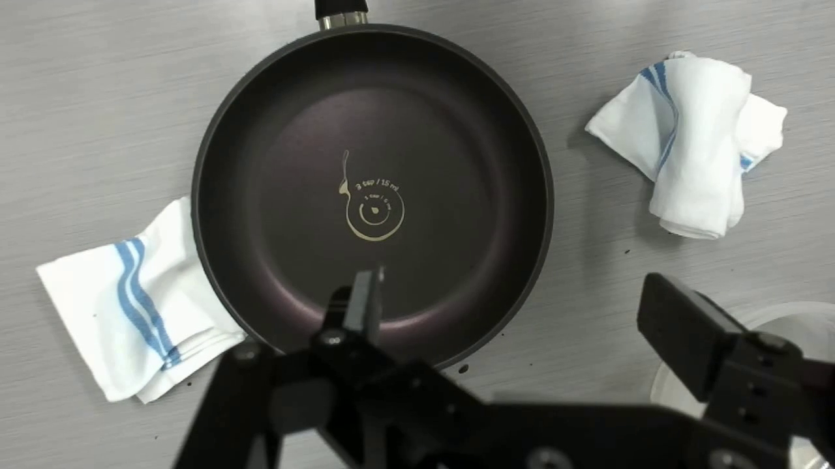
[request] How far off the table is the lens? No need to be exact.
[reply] around 48 centimetres
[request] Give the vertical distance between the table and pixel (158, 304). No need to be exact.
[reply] around 2 centimetres
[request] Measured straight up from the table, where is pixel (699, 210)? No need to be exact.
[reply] around 8 centimetres
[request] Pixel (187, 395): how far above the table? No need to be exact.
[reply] around 0 centimetres
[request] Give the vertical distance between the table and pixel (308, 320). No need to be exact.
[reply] around 2 centimetres
